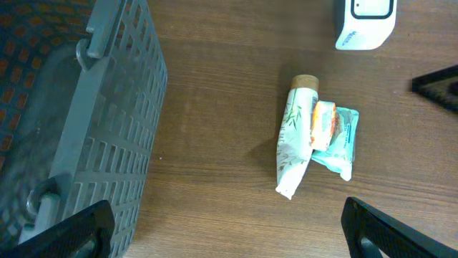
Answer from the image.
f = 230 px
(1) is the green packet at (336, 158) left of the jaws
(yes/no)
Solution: no
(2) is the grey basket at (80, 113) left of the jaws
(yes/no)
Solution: yes
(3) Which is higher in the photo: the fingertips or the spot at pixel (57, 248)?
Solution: The fingertips are higher in the photo.
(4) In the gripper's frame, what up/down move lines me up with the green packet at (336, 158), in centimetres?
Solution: Move the gripper 13.4 cm down.
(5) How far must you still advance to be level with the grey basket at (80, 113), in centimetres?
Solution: 8.7 cm along the approach axis.
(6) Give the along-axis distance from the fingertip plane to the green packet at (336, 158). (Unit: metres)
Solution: About 0.247 m, forward only.
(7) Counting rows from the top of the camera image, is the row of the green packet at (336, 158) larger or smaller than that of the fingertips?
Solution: The row number is smaller for the green packet at (336, 158).
